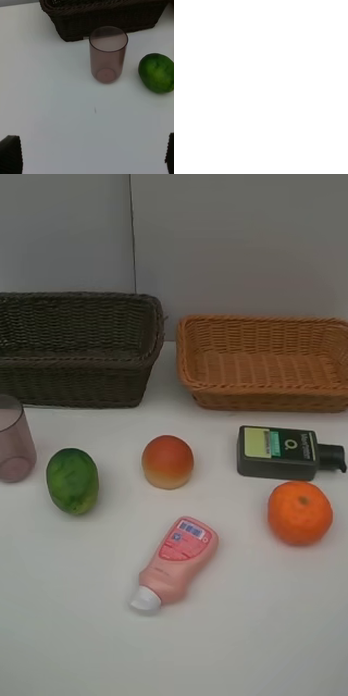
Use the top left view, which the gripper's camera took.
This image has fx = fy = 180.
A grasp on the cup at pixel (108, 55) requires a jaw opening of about 0.067 m.
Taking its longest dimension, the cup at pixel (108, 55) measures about 0.117 m.
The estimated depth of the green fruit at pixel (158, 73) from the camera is 0.352 m.
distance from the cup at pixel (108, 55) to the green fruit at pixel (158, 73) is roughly 0.108 m
